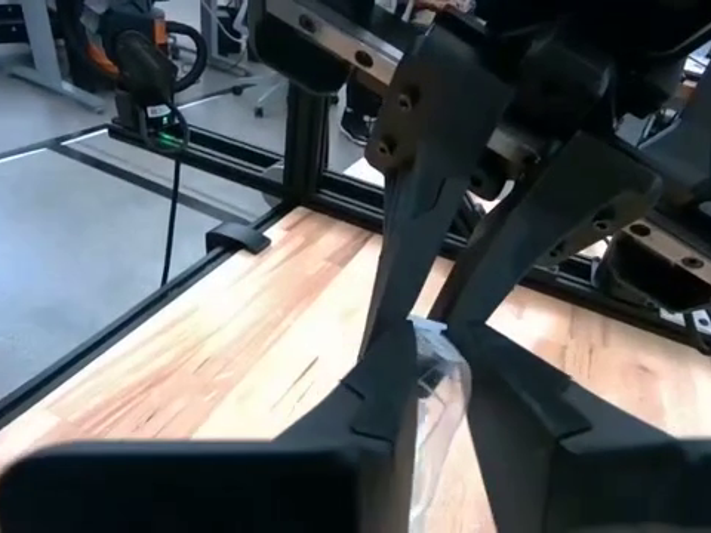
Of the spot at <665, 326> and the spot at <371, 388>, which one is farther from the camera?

spot at <665, 326>

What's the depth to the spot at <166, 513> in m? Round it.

0.04

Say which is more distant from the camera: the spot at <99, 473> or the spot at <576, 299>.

spot at <576, 299>

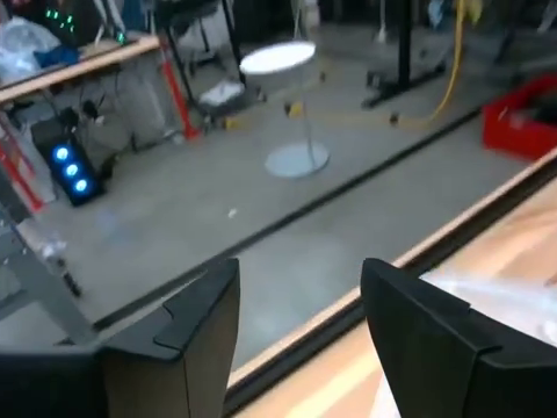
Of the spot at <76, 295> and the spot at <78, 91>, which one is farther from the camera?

spot at <78, 91>

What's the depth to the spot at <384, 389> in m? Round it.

0.38

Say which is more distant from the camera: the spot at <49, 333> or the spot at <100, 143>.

spot at <100, 143>

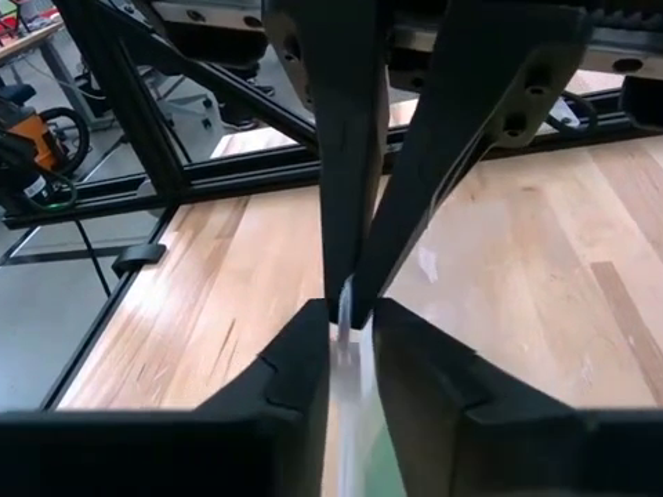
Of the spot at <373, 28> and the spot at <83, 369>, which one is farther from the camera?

spot at <83, 369>

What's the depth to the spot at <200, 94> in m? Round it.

3.06

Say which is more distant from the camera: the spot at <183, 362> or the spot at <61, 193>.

spot at <61, 193>

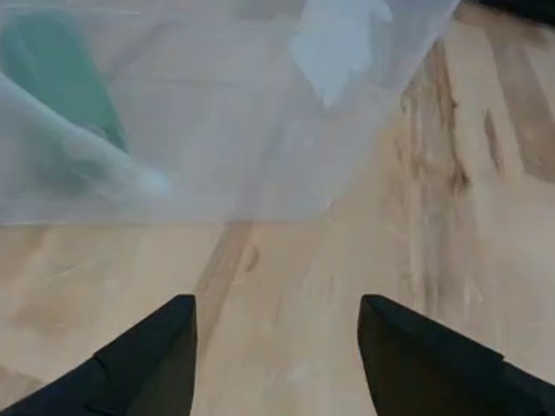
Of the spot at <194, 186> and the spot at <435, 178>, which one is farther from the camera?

spot at <435, 178>

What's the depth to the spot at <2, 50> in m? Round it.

0.16

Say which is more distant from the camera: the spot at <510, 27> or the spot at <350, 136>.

spot at <510, 27>

